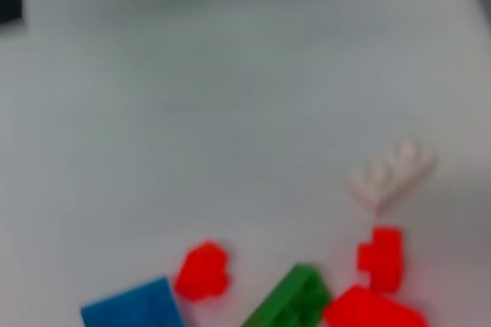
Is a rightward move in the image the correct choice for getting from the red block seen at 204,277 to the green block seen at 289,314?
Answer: yes
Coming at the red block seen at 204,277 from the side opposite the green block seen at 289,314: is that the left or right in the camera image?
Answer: left
